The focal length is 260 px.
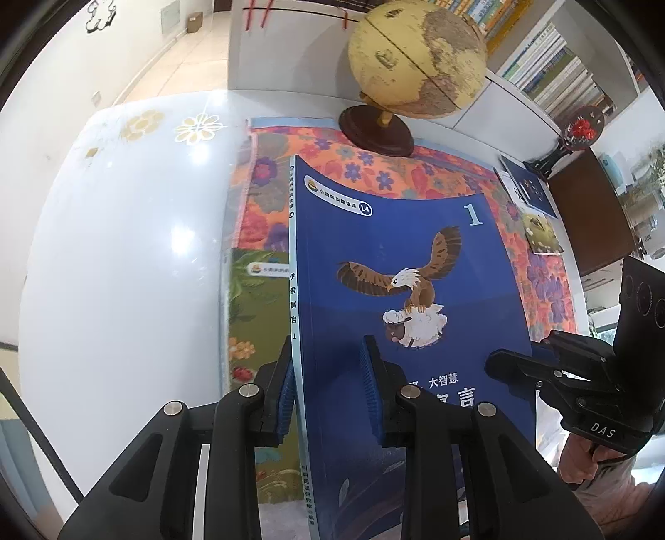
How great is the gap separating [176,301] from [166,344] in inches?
1.87

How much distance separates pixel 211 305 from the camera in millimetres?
242

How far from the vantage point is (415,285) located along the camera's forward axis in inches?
6.06

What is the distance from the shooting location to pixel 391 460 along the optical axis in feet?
0.38

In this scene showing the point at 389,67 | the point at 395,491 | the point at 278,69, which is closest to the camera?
the point at 395,491

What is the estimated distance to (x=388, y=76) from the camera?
22.3cm

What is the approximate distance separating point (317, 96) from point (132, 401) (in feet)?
1.80

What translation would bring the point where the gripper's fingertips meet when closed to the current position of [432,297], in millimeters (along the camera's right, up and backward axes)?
(65, 22, -22)

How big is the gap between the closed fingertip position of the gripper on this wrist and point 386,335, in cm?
3.3

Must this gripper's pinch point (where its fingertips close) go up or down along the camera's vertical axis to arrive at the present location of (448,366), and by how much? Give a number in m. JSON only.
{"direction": "down", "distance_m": 0.021}

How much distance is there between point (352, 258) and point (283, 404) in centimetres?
9.0

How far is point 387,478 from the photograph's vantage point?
0.11m

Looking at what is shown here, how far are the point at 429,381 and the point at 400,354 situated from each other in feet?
0.09

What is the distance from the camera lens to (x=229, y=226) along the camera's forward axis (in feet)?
0.87

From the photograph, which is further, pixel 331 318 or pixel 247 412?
pixel 331 318

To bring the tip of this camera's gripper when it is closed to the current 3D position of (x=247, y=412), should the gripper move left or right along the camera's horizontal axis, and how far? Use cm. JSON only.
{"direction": "left", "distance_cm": 2.6}

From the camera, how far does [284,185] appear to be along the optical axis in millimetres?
292

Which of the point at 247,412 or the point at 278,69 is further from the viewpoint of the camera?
the point at 278,69

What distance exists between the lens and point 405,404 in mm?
73

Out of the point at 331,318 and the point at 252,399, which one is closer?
the point at 252,399

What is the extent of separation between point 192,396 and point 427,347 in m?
0.22

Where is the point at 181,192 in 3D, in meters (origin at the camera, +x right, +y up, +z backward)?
(-0.187, 0.107, -0.270)

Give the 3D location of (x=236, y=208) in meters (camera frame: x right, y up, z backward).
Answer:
(-0.106, 0.078, -0.270)

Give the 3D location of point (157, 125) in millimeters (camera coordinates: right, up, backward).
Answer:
(-284, 250, -293)

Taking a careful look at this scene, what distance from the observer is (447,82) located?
8.03 inches

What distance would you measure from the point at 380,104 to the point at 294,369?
35.3cm

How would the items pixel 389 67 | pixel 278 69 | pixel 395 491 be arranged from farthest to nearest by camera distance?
pixel 278 69, pixel 389 67, pixel 395 491
